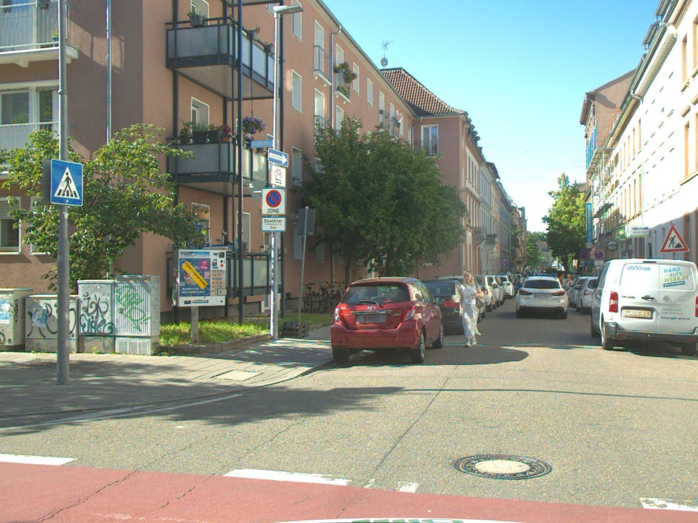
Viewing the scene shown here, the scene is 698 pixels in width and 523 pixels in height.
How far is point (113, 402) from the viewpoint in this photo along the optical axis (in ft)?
30.0

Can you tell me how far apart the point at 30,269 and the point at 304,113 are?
13.6 m

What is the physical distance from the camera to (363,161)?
2682 centimetres

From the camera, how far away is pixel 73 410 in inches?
340

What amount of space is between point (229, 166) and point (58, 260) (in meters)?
4.90

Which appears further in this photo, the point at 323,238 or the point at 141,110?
the point at 323,238

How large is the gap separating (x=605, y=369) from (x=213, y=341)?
7305 mm

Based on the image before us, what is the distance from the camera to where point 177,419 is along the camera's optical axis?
316 inches

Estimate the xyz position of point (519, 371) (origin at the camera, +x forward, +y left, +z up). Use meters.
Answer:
(10.98, -2.68, -1.65)

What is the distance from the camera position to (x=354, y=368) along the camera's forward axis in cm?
1214

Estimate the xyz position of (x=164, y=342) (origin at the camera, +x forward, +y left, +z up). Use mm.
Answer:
(13777, 3580, -1493)

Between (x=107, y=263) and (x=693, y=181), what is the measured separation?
71.1 feet

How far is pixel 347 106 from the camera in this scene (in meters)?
34.7

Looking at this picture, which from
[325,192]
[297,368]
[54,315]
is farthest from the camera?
[325,192]

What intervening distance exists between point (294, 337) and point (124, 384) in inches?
253

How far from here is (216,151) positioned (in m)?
17.8

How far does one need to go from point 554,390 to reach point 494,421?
221cm

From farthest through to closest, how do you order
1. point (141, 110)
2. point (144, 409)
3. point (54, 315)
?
point (141, 110) → point (54, 315) → point (144, 409)

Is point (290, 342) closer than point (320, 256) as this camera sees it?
Yes

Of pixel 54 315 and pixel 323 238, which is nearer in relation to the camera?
pixel 54 315

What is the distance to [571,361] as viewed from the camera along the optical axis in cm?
1241

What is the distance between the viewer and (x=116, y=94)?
57.0ft

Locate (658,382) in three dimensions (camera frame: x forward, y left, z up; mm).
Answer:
(10236, -4554, -1692)
